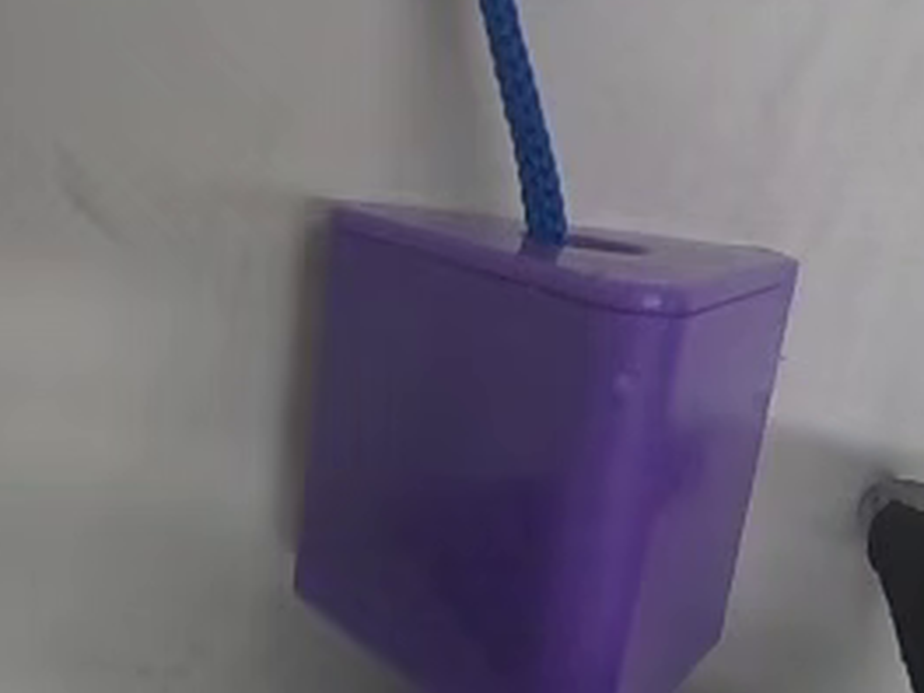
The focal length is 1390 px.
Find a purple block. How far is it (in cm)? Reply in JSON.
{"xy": [533, 414], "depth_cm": 7.8}
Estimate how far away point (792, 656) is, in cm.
10.5
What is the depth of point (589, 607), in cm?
7.8
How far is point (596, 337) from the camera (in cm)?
7.4
